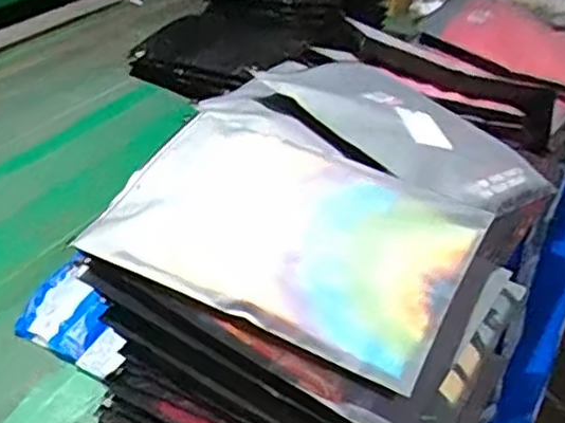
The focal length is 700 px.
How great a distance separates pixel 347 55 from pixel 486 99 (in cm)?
21.8

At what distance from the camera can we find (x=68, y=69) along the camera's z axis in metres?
1.435

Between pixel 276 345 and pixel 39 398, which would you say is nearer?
pixel 276 345

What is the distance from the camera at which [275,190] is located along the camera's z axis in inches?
26.32

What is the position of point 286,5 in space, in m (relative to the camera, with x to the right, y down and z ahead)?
(0.005, -0.437, 1.533)

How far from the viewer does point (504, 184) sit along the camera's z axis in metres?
0.844

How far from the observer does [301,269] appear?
60.8cm

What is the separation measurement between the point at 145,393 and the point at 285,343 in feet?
0.678

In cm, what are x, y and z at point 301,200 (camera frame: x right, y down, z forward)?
(1.7, -1.0, 65.8)

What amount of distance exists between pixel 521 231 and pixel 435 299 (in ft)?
1.685

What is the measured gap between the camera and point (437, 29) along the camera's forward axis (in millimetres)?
1680

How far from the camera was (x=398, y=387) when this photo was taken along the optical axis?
546 mm

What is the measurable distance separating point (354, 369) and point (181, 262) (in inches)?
7.05

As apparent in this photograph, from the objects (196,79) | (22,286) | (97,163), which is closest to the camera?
(22,286)

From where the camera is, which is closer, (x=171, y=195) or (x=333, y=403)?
(x=333, y=403)

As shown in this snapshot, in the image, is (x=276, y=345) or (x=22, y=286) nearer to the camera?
(x=276, y=345)

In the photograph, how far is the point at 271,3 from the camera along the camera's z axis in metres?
1.544

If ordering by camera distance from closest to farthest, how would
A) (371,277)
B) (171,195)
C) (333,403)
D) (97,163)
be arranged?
1. (333,403)
2. (371,277)
3. (171,195)
4. (97,163)

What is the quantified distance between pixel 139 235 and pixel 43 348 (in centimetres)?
28.7

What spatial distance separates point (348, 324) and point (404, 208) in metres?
0.163

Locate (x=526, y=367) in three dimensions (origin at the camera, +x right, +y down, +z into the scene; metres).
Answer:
(0.271, 0.175, 0.801)

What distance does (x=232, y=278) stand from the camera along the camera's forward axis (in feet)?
1.963

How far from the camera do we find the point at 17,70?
1.425m
